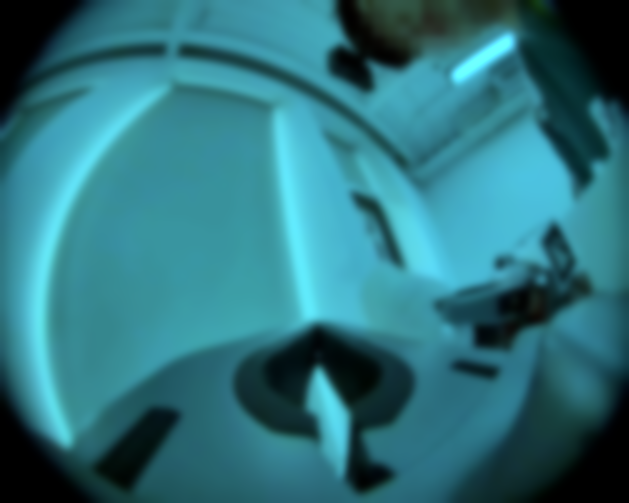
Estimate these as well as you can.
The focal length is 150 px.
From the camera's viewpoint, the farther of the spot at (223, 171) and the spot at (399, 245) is the spot at (399, 245).
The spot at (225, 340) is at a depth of 264 mm.
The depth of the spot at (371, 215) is 1077 mm.
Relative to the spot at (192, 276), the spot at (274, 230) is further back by 166 mm.
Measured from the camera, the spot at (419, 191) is 1650 mm away.
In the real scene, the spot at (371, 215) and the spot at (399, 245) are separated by 306 mm, point to point.
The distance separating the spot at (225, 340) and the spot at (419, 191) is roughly 2314 mm.
